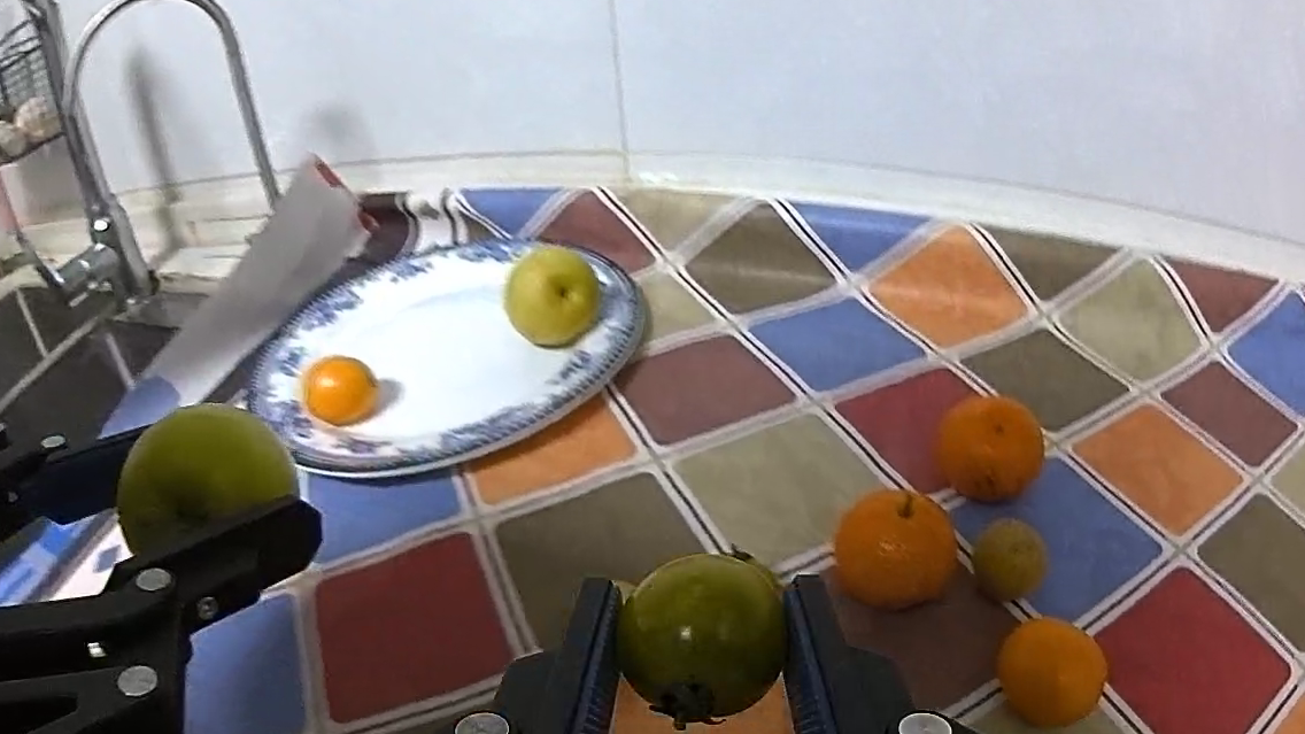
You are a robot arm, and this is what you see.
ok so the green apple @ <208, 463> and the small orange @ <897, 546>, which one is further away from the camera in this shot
The small orange.
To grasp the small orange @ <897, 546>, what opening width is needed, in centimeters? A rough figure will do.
4 cm.
